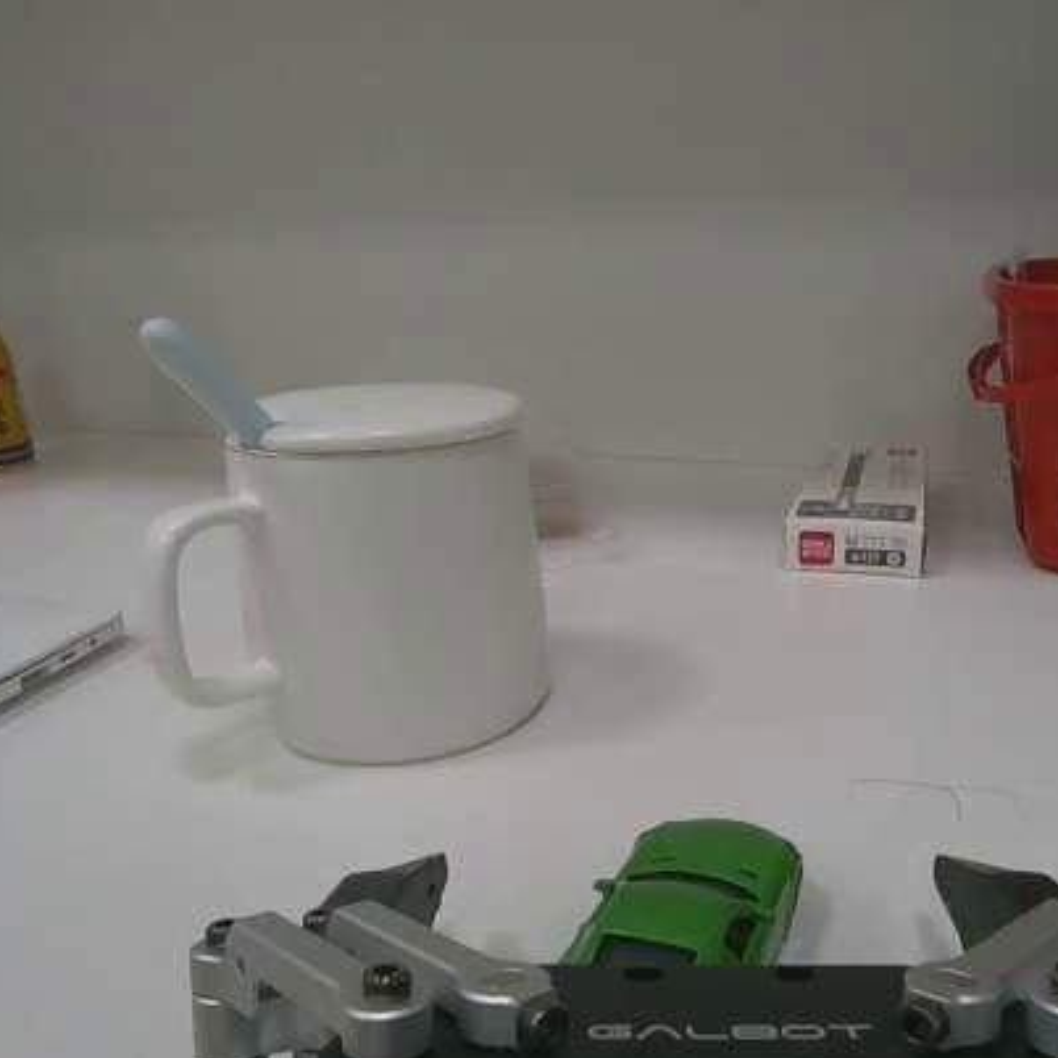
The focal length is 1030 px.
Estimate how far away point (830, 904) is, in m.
0.234
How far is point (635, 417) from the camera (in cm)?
63.9
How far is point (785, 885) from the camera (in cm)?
20.8
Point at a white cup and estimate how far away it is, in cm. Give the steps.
Pixel: (382, 501)
Edges: (147, 585), (538, 567)
Span in the image = √((538 - 147)² + (585 - 567)²) = 391 px
Real span ≈ 10.8 cm
Distance from the camera = focal length · real span / span in the image = 1030 · 10.8 / 391 = 28.5 cm
